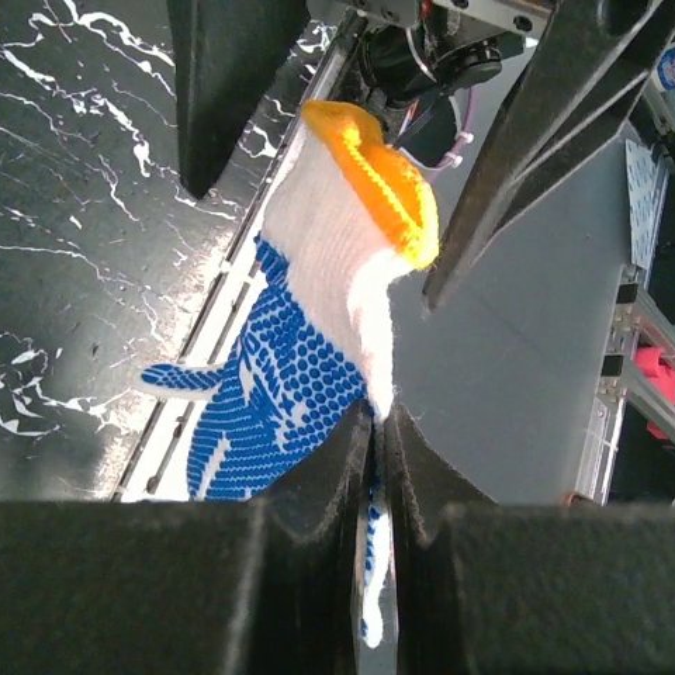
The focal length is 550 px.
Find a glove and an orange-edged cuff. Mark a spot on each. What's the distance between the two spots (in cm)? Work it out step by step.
Glove: pixel (352, 214), depth ≈ 12.3 cm
Orange-edged cuff: pixel (393, 189), depth ≈ 11.5 cm
Gap in the image plane ≈ 1.0 cm
Depth gap = 12.3 - 11.5 = 0.8 cm
Distance = √(gap in the image plane² + depth gap²) = √(1.0² + 0.8²) = 1.3 cm
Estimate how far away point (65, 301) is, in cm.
31.8
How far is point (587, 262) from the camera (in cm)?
71.1
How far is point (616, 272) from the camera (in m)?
0.764
